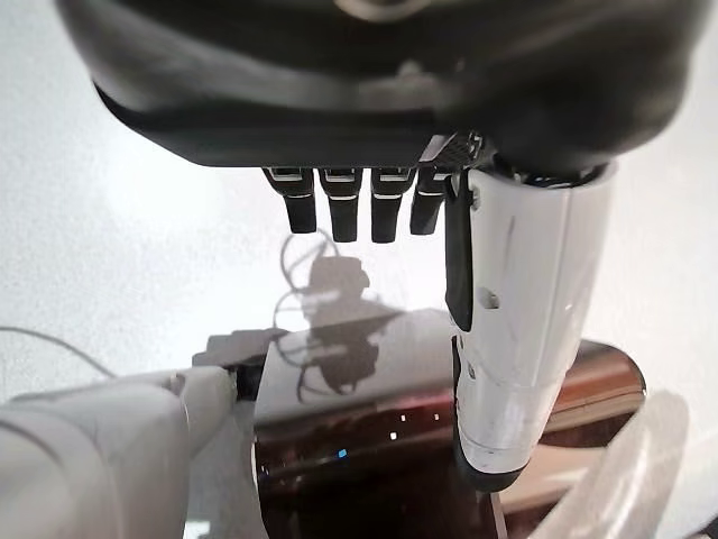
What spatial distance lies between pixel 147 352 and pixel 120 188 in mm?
246

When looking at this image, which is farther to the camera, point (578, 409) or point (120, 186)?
point (120, 186)

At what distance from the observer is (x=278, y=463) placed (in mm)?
193

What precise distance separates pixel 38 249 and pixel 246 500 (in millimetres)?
450

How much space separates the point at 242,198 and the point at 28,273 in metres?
0.303

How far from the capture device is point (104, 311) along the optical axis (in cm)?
50.3

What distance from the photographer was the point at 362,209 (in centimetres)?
60.1

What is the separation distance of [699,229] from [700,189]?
84 millimetres

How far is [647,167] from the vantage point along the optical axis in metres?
0.704

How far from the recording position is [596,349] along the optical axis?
0.252 meters

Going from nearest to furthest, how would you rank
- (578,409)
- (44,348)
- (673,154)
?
1. (578,409)
2. (44,348)
3. (673,154)

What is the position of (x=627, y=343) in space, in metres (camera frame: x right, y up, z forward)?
(0.453, -0.139, 0.636)

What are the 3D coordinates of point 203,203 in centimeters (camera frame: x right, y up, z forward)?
(-25.3, 9.2, 55.9)

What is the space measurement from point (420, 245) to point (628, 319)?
1.309 feet

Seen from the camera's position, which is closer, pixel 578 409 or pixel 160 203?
pixel 578 409

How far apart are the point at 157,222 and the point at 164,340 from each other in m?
0.173

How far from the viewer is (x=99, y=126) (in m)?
0.554

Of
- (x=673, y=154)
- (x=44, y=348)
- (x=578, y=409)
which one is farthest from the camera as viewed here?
(x=673, y=154)

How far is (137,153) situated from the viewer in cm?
55.6

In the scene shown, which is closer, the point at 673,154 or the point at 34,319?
the point at 34,319

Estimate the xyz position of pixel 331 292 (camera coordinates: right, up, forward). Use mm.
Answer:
(-58, -45, 564)

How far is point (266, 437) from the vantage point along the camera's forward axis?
0.200 m

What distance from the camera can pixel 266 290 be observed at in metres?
0.547
